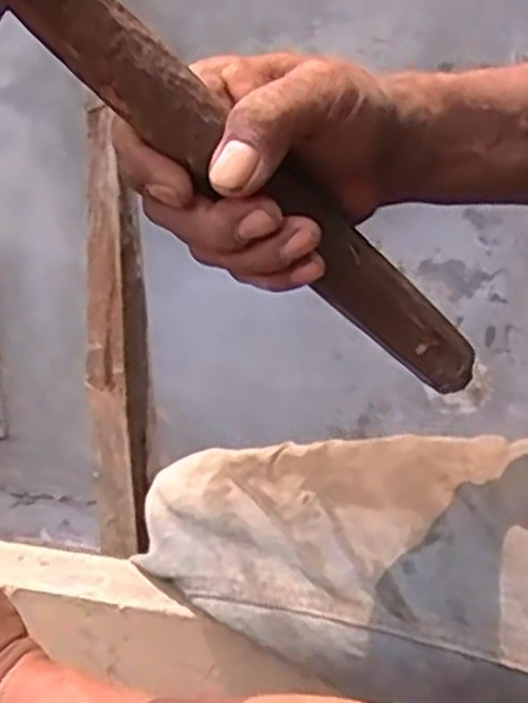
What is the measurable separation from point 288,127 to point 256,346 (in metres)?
1.115

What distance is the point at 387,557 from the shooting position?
485mm

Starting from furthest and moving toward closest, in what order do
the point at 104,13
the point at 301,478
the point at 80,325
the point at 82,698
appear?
the point at 80,325 > the point at 301,478 > the point at 82,698 > the point at 104,13

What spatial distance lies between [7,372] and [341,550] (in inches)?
48.47

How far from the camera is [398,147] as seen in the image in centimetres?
37.0

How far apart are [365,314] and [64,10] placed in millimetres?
187

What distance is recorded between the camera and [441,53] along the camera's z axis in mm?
1204

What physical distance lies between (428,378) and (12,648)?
222 mm

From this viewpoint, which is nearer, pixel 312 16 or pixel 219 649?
pixel 219 649

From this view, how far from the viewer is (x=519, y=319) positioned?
1333mm

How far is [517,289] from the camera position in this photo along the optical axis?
131.6 centimetres

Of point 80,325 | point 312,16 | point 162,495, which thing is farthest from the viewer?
point 80,325

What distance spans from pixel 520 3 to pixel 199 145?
99.7 cm

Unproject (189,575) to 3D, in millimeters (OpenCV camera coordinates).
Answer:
(-49, 146, 578)

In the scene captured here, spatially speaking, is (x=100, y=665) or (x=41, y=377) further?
(x=41, y=377)

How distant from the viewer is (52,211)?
152.3cm

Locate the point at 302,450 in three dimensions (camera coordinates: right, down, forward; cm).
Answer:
(2.6, 6.7, 60.2)

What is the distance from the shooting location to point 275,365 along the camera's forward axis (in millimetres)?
1440

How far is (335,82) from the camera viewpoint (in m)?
0.320

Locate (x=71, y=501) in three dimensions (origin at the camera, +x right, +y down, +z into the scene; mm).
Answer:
(-375, 292, 1709)

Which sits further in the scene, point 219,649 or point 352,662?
point 219,649

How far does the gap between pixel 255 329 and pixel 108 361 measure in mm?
597

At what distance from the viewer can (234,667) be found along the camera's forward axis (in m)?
0.592
